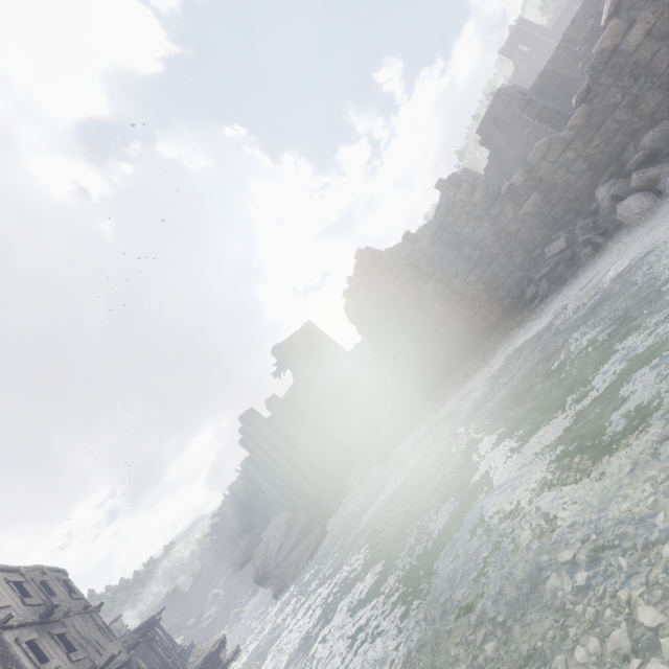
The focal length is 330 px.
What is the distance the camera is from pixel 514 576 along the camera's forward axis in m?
4.51

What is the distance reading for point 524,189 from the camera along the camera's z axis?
1106cm

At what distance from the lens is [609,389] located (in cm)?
572

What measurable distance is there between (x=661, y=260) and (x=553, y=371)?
2.98m

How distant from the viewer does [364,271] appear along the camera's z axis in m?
17.0

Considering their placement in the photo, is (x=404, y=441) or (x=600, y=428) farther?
(x=404, y=441)

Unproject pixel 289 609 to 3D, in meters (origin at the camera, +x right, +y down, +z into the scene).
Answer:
(-2.27, 13.77, 16.72)

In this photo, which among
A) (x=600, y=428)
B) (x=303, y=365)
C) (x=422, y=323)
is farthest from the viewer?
(x=303, y=365)

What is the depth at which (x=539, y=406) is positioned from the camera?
763 centimetres

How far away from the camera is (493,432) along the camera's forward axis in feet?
29.7

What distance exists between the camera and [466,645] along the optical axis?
14.9ft

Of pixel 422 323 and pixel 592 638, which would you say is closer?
pixel 592 638

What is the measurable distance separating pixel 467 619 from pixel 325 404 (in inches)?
875

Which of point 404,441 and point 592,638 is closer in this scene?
point 592,638

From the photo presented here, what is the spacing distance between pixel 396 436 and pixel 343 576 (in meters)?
7.91

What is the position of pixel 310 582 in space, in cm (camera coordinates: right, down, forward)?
(-116, 1228, 1655)

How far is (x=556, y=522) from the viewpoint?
184 inches

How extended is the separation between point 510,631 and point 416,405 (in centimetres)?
1531

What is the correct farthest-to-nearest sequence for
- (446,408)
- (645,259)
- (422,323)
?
(422,323) > (446,408) > (645,259)

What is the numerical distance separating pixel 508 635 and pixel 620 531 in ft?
6.01

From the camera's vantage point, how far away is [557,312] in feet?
31.6

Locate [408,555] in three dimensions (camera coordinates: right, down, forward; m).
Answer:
(1.88, 5.63, 8.52)

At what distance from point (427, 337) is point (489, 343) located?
11.5ft
